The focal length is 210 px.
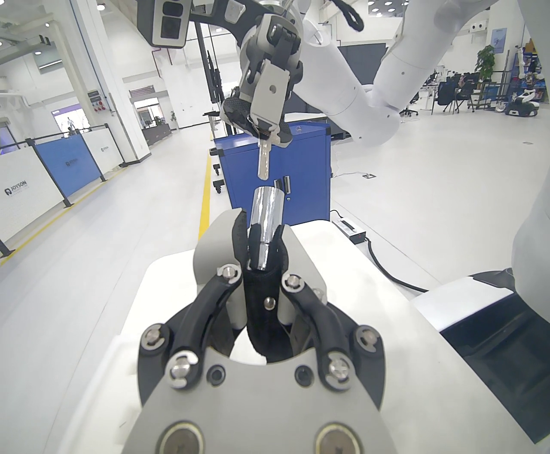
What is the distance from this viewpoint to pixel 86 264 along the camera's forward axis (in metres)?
1.842

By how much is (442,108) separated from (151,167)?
7847 mm

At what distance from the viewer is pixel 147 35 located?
15.8cm

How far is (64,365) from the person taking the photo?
39.80 inches

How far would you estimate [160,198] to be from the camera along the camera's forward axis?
2990mm

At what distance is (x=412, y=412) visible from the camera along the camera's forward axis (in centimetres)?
25.0

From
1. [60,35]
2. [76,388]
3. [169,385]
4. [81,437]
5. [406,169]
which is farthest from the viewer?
[60,35]

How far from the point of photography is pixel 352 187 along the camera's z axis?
2.416m

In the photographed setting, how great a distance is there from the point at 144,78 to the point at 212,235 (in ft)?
26.906

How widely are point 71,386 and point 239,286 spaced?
1.450 meters

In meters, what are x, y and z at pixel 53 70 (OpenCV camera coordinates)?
(-5.055, -3.861, 4.336)

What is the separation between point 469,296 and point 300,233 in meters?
0.596

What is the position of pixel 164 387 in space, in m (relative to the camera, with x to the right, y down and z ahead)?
(-0.028, 0.044, 0.055)

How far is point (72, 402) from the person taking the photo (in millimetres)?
841

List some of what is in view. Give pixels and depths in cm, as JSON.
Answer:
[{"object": "lock", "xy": [267, 212], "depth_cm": 12.2}]

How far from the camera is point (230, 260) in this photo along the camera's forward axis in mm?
96

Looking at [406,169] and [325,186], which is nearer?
[325,186]

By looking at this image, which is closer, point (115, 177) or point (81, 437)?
point (81, 437)
